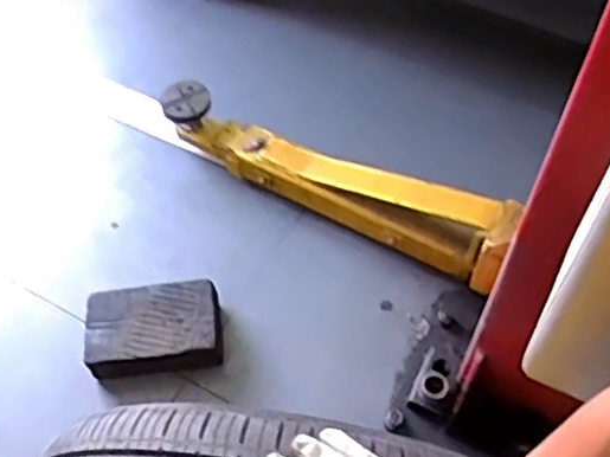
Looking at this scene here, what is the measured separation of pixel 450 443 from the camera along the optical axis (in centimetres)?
137.0

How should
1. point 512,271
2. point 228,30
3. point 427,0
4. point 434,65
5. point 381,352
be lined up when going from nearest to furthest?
point 512,271 → point 381,352 → point 427,0 → point 434,65 → point 228,30

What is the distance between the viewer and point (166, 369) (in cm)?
142.7

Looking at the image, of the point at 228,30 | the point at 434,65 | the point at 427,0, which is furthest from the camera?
the point at 228,30

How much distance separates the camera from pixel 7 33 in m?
2.446

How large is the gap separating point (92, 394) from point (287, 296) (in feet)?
1.432

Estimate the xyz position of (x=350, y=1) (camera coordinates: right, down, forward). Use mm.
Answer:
(114, -577, 1872)

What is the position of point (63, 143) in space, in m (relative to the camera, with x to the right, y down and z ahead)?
(-0.659, -0.231, 1.978)

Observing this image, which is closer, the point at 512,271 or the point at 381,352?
the point at 512,271

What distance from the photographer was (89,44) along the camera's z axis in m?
2.371

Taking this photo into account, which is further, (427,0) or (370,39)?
(370,39)

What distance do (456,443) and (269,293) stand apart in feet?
1.556

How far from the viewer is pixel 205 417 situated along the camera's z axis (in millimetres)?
691

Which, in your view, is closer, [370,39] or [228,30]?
[370,39]

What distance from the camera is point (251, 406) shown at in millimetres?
1460

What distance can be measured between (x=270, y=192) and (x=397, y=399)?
562mm

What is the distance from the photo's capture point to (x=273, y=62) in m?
2.225

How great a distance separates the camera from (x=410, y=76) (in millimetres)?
1989

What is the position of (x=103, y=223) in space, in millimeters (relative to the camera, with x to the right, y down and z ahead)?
(-463, -12, 1671)

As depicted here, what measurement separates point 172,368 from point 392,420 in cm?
43.5

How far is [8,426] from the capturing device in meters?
1.395

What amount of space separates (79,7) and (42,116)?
447mm

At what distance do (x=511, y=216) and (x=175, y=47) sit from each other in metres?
1.360
